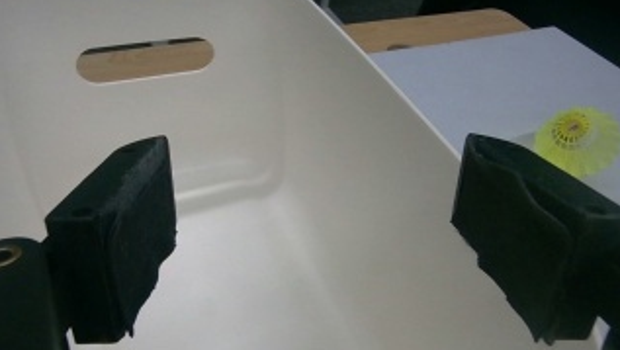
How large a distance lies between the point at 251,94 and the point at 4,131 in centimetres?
15.3

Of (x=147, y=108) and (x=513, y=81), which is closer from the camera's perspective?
(x=147, y=108)

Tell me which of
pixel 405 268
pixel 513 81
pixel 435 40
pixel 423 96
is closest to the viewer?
pixel 405 268

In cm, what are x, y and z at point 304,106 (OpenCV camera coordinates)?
(-0.4, -4.4, 27.6)

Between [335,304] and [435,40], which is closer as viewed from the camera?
[335,304]

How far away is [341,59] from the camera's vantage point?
0.226 meters

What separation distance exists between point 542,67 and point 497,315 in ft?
1.599

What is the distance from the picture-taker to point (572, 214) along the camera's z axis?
0.075 meters

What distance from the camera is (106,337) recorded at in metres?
0.073

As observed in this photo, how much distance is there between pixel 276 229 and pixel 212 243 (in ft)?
0.155

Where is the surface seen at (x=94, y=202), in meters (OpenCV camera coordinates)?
(-0.038, 0.005, 0.072)

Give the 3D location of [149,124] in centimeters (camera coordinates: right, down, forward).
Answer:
(-11.2, -3.5, 29.0)

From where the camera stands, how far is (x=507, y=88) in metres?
0.505

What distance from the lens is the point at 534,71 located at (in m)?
0.545

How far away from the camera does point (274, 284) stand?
0.277m

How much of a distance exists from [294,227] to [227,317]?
8.2 centimetres

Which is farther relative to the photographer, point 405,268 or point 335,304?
point 335,304

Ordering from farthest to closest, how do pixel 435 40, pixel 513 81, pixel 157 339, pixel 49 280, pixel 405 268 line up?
1. pixel 435 40
2. pixel 513 81
3. pixel 157 339
4. pixel 405 268
5. pixel 49 280

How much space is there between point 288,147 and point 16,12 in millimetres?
181

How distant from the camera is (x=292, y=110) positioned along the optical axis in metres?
0.293

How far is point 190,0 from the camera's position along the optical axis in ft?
0.807

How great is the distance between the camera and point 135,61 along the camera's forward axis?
45.6 cm

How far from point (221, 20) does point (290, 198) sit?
0.438 feet
